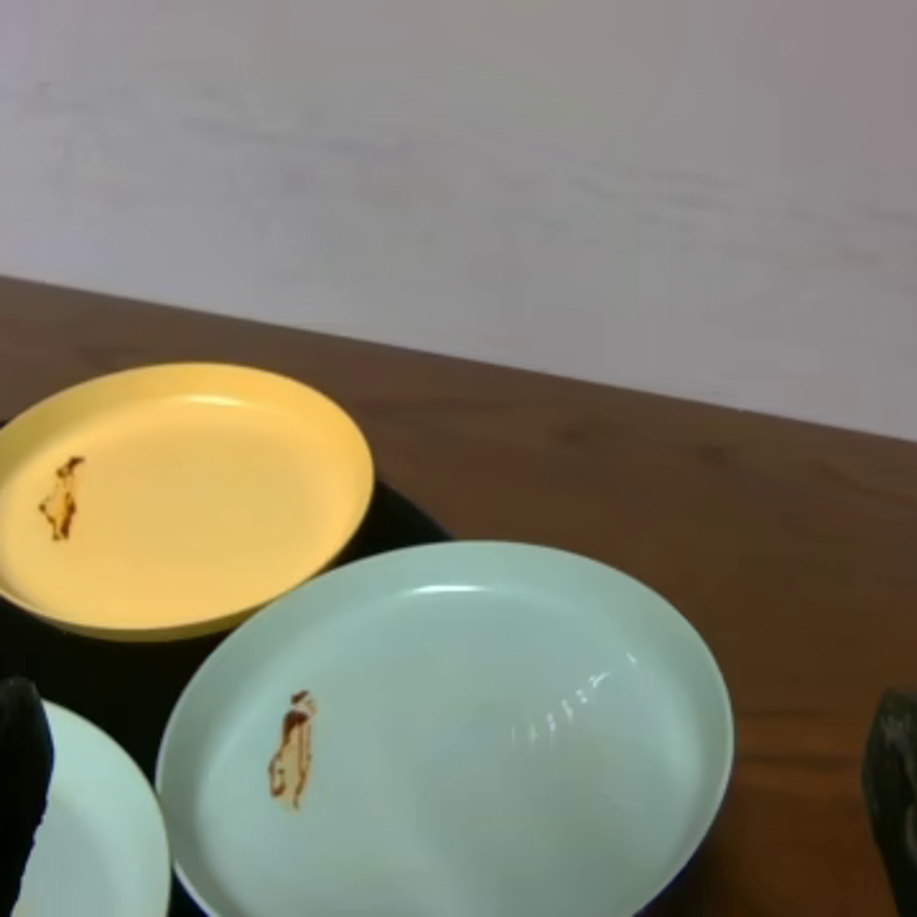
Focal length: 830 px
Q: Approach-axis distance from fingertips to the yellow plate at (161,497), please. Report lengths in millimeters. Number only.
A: 272
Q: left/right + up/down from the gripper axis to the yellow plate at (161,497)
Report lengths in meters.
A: 0.136 to the left, 0.109 down
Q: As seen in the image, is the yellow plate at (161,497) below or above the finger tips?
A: above
